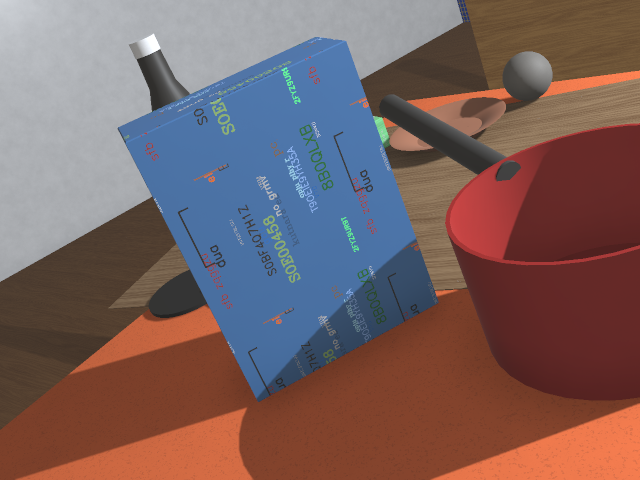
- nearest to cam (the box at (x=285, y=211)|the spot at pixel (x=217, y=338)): The box at (x=285, y=211)
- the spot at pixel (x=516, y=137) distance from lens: 789 mm
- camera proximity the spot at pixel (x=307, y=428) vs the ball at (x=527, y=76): The spot at pixel (x=307, y=428)
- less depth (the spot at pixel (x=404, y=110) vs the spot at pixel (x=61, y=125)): The spot at pixel (x=404, y=110)
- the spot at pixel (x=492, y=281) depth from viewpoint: 414 mm
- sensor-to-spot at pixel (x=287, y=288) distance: 516 mm
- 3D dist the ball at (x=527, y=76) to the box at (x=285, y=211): 458 mm
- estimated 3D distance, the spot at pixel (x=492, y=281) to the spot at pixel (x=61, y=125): 3556 mm
